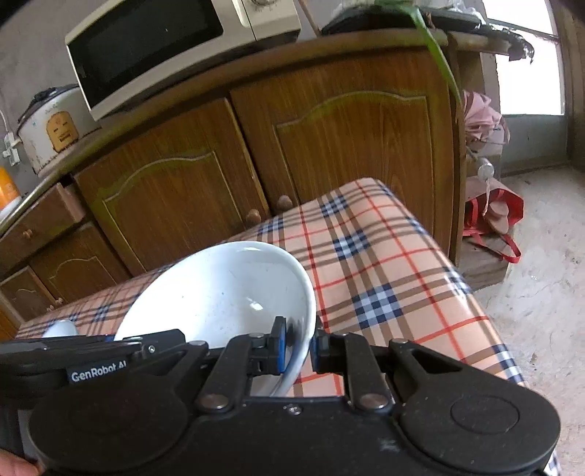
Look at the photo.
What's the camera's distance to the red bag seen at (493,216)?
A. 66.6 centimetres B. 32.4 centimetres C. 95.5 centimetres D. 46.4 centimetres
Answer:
A
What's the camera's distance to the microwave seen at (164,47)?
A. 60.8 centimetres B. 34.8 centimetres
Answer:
B
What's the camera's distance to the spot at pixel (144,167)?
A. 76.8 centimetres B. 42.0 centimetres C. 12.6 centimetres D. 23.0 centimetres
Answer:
B
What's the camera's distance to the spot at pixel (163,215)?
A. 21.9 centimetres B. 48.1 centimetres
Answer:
B
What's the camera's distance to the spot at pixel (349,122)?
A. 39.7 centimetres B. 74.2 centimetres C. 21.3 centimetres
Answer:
A
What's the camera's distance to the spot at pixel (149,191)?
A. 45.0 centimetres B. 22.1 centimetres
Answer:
A
